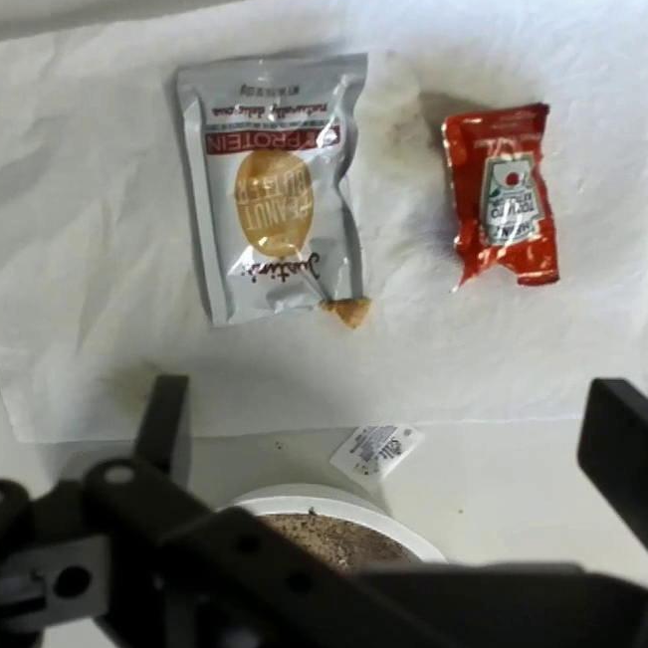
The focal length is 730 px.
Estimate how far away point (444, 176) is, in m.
0.277
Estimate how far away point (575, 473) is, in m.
0.325
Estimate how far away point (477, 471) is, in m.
0.331
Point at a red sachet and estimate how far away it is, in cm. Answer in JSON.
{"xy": [505, 223], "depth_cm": 27.0}
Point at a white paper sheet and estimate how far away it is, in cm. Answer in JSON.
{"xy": [45, 108], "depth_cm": 28.5}
